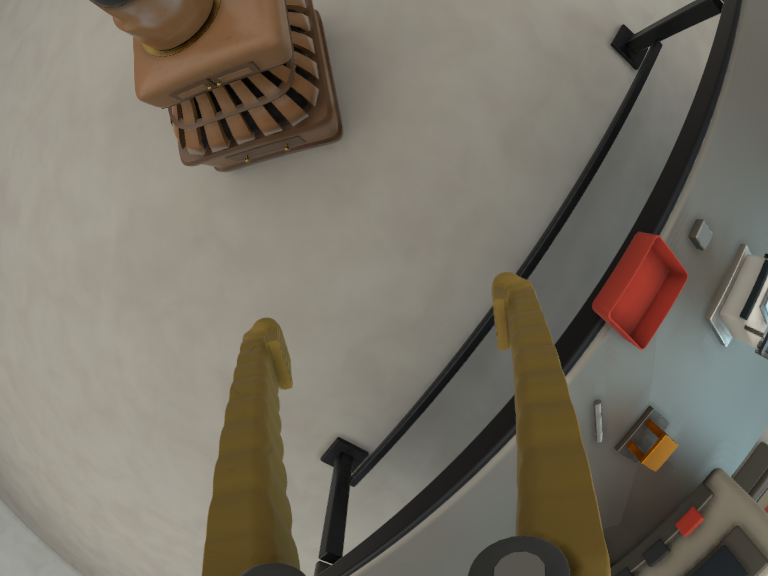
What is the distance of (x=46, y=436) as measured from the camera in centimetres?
165.8

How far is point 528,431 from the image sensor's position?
0.08 meters

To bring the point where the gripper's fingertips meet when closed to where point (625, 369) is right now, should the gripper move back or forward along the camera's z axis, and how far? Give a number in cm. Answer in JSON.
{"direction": "forward", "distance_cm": 30.5}

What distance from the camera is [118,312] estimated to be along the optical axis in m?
1.40

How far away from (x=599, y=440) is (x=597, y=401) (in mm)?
99

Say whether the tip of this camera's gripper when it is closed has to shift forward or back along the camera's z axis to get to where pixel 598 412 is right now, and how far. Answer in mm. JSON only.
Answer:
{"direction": "forward", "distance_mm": 308}

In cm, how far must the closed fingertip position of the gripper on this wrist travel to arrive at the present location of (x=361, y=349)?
123.0

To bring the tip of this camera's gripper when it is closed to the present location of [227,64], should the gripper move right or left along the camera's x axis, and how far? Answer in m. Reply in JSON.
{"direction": "left", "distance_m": 0.323}

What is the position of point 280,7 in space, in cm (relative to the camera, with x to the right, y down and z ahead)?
(-21.9, -59.4, 54.8)

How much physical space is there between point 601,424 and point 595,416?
0.03m

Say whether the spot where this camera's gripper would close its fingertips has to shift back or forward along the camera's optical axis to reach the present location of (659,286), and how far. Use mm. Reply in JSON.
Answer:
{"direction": "forward", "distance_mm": 262}

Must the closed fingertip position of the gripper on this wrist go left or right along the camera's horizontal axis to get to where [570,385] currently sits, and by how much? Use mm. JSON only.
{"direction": "right", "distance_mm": 328}

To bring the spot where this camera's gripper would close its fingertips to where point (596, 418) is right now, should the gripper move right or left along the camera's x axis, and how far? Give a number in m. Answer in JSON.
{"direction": "right", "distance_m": 0.402}

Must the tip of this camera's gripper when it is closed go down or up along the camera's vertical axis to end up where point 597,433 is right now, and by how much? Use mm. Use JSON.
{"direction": "down", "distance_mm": 262}

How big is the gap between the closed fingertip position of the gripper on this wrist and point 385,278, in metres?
1.13

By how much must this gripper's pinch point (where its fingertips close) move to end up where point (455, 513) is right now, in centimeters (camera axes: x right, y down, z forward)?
(14.7, 44.7, 38.2)

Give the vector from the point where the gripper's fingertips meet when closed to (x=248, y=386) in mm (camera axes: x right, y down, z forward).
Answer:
(-63, 20, -90)

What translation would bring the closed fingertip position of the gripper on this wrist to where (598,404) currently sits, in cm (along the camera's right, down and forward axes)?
(39.3, 19.1, 30.3)

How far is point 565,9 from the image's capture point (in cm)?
106.8
